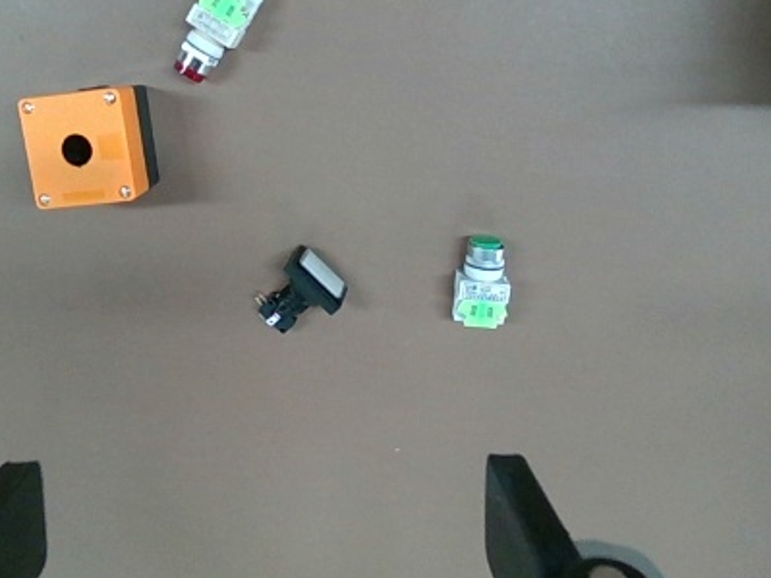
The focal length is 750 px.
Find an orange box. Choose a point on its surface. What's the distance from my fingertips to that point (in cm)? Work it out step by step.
Where the fingertips would meet: at (270, 473), depth ≈ 16.4 cm
Orange box: at (89, 147), depth ≈ 50.9 cm
Ahead = object depth - fingertip depth = 50.9 - 16.4 = 34.5 cm
Right of the fingertips ≈ -14.4 cm
Down from the fingertips ≈ -9.1 cm
Straight-line distance = √(ahead² + right² + down²) = √(34.5² + (-14.4)² + (-9.1)²) = 38.5 cm
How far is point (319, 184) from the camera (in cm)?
56.4
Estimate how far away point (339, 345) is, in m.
0.588
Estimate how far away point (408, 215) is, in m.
0.565
